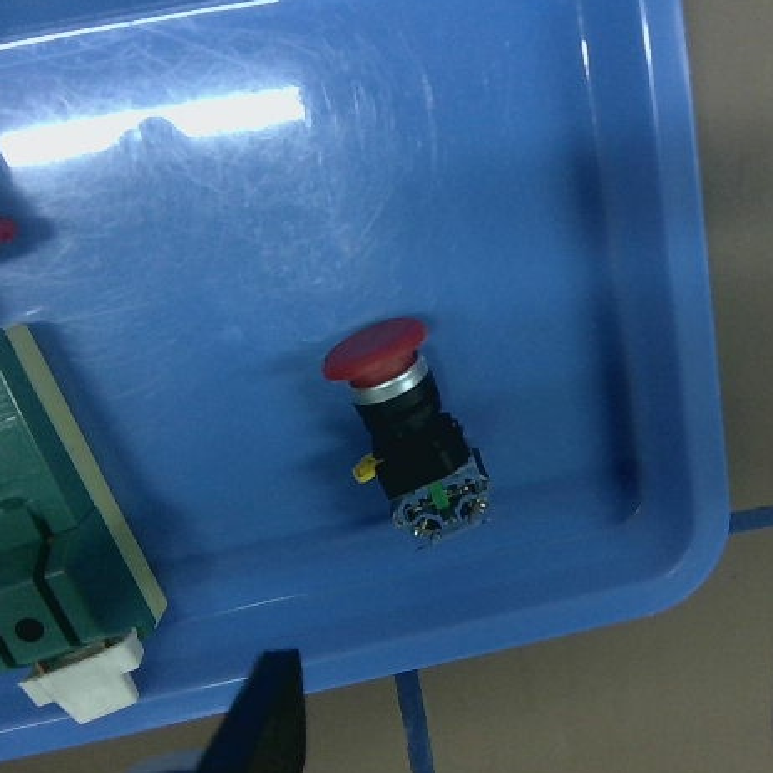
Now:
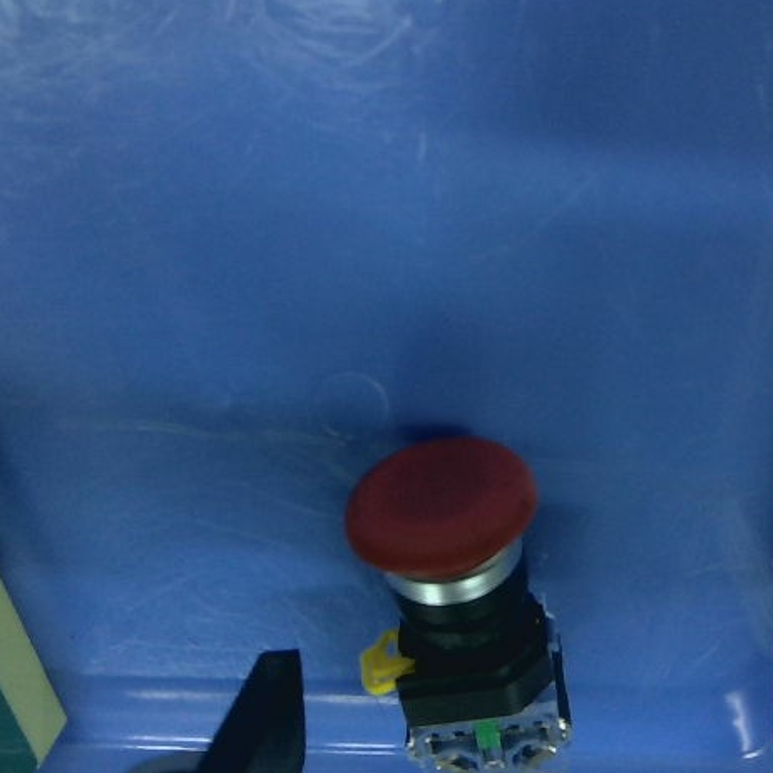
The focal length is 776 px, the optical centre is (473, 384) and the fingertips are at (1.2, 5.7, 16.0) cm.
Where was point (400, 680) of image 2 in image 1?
[377, 467]
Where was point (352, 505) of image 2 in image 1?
[324, 363]
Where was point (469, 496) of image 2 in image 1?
[390, 336]
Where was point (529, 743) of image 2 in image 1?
[466, 498]
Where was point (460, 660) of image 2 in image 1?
[409, 442]
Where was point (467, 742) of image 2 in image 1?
[429, 506]
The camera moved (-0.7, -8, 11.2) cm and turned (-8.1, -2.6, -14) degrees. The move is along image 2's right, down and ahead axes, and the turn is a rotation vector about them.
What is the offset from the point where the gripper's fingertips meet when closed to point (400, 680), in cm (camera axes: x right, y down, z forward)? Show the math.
Same point in image 1: (377, 467)
Lens distortion: small
Corrected for the turn = (377, 467) rotated by (8.1, 2.6, 14) degrees = (409, 337)
Parallax in y = 337 - 680 = -343 px
Pixels from centre = 337 - 384 = -47 px
Depth = (focal length * move down - pixels from centre * move ahead) / parallax = (776 * (-8) - (-47) * 11.2) / (-343) = (-6208 - (-526.4)) / (-343) = -5681.6 / (-343) = 16.6 cm
Right of the camera = (x - centre x) * depth / focal length = (400 - 473) * 16.6 / 776 = -1.6 cm
Down from the camera = (y - centre y) * depth / focal length = (680 - 384) * 16.6 / 776 = 6.3 cm
From the fingertips = (right, down, depth) - fingertips = (-1.6, 6.3, 16.6) - (1.2, 5.7, 16.0) = (-2.8, 0.6, 0.6) cm
Between the fingers? maybe
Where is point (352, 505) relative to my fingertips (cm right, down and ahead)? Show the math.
Same point in image 1: (324, 363)
Lens distortion: small
Corrected for the turn = (324, 363) rotated by (8.1, 2.6, 14) degrees = (381, 222)
Parallax in y = 222 - 505 = -283 px
Pixels from centre = 222 - 384 = -162 px
Depth = (focal length * move down - pixels from centre * move ahead) / parallax = (776 * (-8) - (-162) * 11.2) / (-283) = (-6208 - (-1814.4)) / (-283) = -4393.6 / (-283) = 15.5 cm
Right of the camera = (x - centre x) * depth / focal length = (352 - 473) * 15.5 / 776 = -2.4 cm
Down from the camera = (y - centre y) * depth / focal length = (505 - 384) * 15.5 / 776 = 2.4 cm
From the fingertips = (right, down, depth) - fingertips = (-2.4, 2.4, 15.5) - (1.2, 5.7, 16.0) = (-3.6, -3.3, -0.5) cm
Between the fingers? no
